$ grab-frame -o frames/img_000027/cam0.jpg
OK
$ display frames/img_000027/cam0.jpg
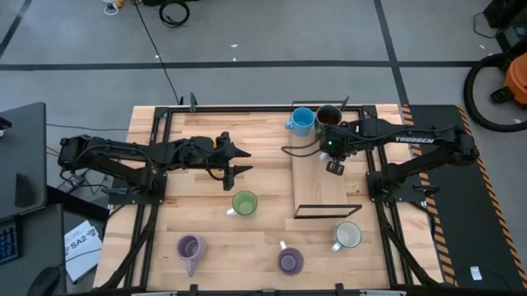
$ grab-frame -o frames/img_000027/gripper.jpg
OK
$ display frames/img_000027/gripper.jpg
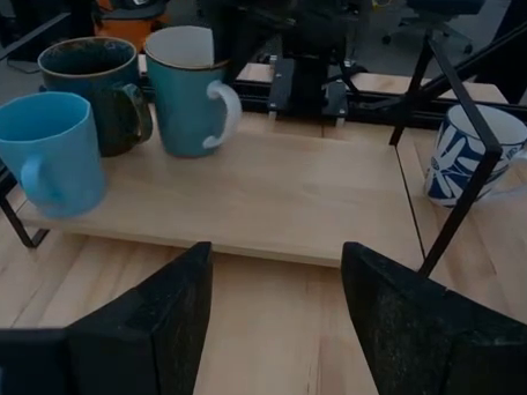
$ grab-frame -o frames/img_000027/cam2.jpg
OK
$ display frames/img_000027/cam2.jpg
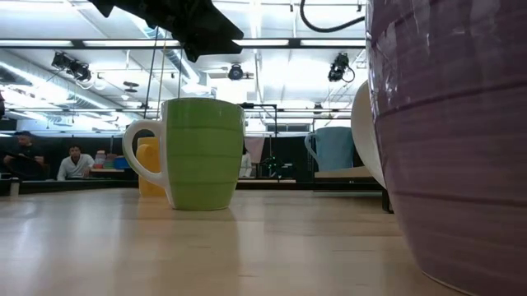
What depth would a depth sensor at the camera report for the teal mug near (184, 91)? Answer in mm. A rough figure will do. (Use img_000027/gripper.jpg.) 367 millimeters
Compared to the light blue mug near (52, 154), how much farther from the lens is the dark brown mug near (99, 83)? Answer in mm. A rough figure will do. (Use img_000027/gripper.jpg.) 47 millimeters
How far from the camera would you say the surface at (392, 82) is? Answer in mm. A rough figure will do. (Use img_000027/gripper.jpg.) 697 millimeters
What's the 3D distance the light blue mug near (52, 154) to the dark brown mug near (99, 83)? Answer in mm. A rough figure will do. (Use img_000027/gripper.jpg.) 89 millimeters
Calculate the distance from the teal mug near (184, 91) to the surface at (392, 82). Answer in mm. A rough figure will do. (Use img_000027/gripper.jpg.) 469 millimeters
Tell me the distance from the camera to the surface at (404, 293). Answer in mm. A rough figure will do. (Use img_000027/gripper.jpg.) 74 millimeters
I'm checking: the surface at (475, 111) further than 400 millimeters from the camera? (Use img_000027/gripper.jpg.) No
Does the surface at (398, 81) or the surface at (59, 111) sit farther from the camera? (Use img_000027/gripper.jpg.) The surface at (398, 81)
